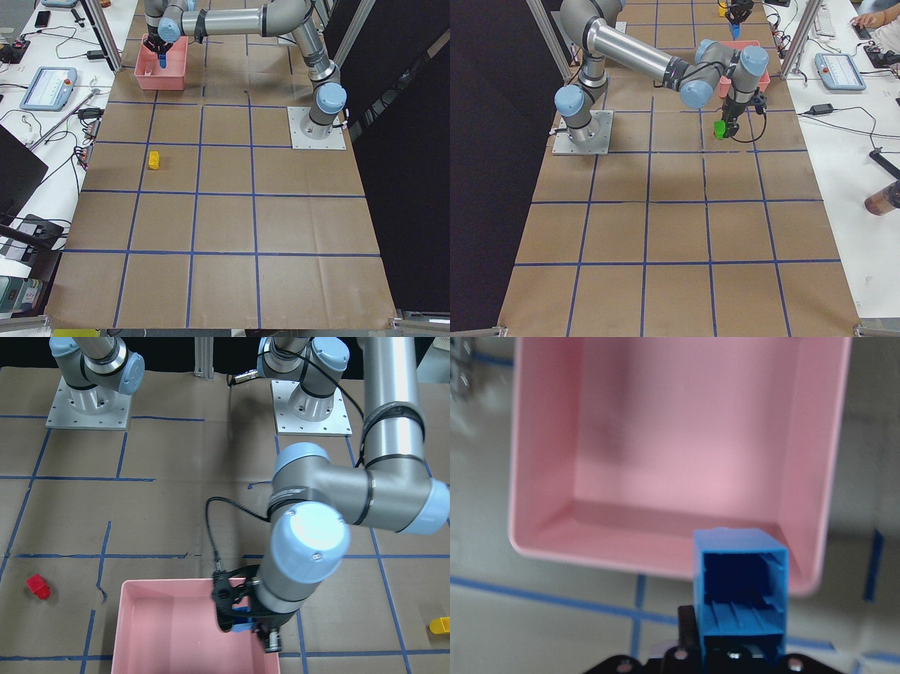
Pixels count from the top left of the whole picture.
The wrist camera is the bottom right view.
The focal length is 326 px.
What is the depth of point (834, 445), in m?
0.237
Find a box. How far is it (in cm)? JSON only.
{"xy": [660, 442], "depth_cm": 34.4}
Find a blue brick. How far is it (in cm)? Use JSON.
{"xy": [740, 582], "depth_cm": 17.0}
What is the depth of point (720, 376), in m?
0.332
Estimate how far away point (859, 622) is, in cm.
34.4
